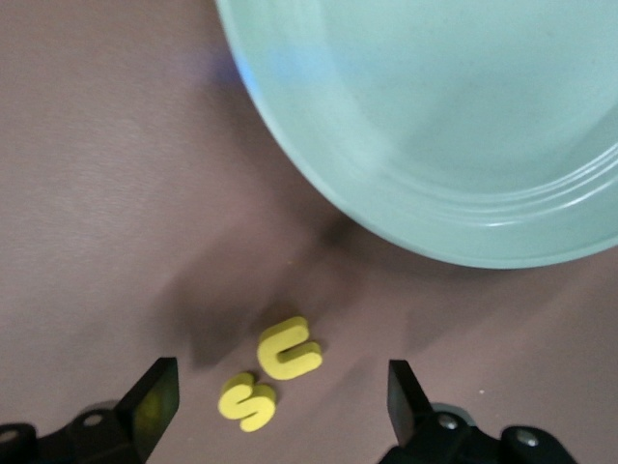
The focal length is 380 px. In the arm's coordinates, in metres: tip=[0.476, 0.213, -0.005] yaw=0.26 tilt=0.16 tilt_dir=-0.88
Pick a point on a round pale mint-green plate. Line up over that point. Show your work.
Round pale mint-green plate: at (454, 123)
Where the gripper would land: (286, 369)
Offset right in the image ≈ 0.066 m
Offset up in the image ≈ 0.103 m
Image right, in the arm's axes = (cos(yaw), sin(yaw)) = (cos(0.26), sin(0.26)) = (0.966, 0.257)
Image up, in the arm's axes = (-sin(yaw), cos(yaw)) = (-0.257, 0.966)
Move = offset right × image right + offset up × image up = 0.066 × (0.966, 0.257) + 0.103 × (-0.257, 0.966) = (0.037, 0.116) m
Goal = tip + move = (0.476, 0.213) + (0.037, 0.116) = (0.513, 0.329) m
Distance to move = √(0.037² + 0.116²) = 0.122 m
Lined up already (within 0.02 m)? 0.122 ≥ 0.02, so no
